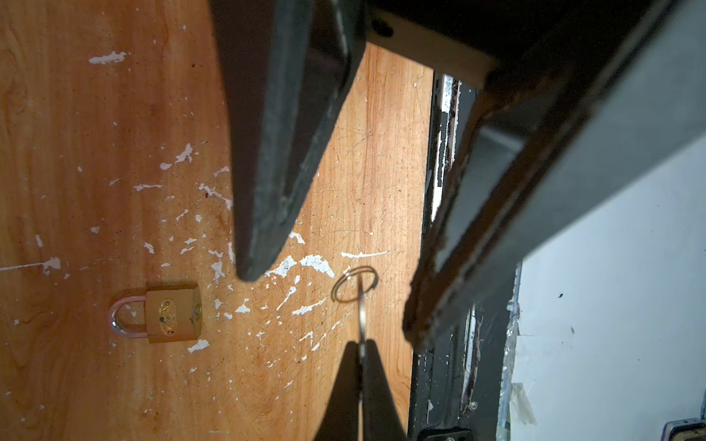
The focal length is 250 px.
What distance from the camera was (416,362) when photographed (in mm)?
298

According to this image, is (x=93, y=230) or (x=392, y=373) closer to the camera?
(x=93, y=230)

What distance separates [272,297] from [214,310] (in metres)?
0.057

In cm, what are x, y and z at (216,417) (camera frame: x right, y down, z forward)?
(-15.0, 20.2, 26.0)

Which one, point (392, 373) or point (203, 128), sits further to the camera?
point (392, 373)

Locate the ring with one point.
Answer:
[355,284]

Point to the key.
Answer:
(361, 324)

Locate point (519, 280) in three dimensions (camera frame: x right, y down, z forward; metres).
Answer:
(0.200, 0.080, 0.309)

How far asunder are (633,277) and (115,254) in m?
0.615

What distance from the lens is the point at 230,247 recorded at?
9.59 inches

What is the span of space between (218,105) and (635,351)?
0.615 metres

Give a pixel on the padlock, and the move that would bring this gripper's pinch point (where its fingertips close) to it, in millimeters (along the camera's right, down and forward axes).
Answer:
(174, 313), offset (-167, 36, 131)

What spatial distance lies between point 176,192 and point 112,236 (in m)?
0.067

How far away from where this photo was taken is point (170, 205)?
230mm

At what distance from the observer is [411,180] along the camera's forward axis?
0.269m

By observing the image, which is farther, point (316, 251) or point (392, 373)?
point (392, 373)

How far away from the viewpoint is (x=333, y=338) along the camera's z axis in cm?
27.3

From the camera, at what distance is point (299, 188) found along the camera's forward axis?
0.070m

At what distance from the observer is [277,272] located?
0.254m

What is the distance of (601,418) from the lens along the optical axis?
361mm
